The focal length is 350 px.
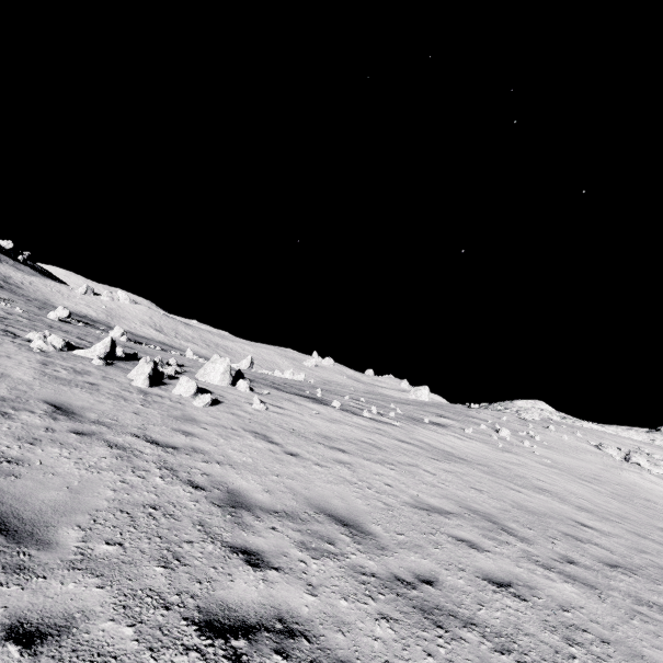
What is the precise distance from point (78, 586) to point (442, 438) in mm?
15431

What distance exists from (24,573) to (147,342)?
4474 cm

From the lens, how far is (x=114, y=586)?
2962mm

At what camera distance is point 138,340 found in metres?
40.8

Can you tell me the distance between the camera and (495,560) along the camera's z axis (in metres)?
5.81

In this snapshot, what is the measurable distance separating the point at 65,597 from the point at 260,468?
13.3 feet

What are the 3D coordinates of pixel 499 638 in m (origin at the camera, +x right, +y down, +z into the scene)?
(1.83, 3.38, 3.87)

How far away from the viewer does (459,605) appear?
14.0 ft

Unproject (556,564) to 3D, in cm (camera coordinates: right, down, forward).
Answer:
(407, 425, 643)

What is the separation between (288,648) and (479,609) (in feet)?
8.78

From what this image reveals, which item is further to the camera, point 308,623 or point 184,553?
point 184,553

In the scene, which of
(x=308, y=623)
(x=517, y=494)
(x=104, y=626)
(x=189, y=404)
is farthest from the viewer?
(x=517, y=494)

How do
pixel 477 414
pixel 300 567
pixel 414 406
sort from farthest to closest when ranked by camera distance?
pixel 477 414
pixel 414 406
pixel 300 567

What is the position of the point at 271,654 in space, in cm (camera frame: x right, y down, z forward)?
(-48, 258, 278)

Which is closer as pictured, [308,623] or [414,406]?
[308,623]

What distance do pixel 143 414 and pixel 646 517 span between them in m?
17.4

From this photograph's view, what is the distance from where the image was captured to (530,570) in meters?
5.85

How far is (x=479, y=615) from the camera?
418 cm

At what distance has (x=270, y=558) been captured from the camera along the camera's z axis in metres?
4.02

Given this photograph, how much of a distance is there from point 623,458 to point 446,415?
38.4 feet

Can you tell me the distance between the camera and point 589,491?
14375 mm

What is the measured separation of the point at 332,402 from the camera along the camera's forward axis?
55.8ft

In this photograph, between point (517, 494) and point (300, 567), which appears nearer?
point (300, 567)
